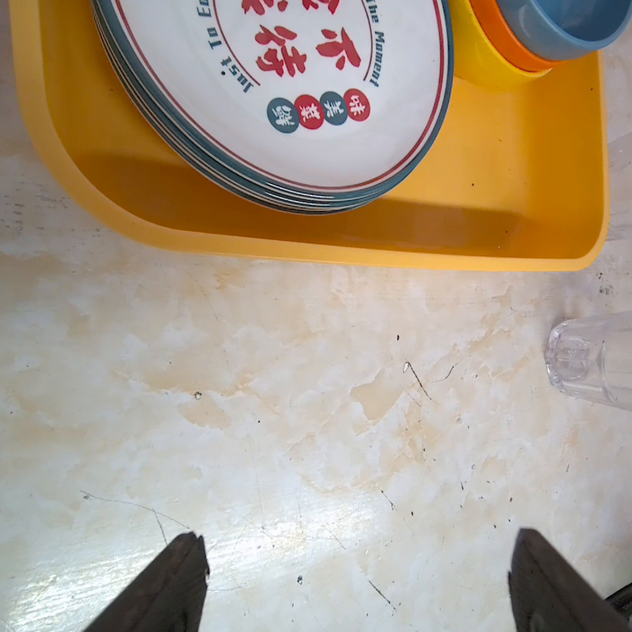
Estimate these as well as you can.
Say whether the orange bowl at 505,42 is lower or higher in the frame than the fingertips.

higher

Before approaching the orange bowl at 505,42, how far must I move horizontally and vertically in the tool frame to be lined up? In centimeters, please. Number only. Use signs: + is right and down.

(9.9, -11.8)

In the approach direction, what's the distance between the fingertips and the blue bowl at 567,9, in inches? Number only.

11.2

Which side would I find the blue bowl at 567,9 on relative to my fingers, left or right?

right

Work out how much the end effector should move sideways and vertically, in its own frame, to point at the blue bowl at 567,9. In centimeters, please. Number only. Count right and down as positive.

(15.3, -14.1)

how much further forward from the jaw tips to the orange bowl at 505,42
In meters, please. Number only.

0.242

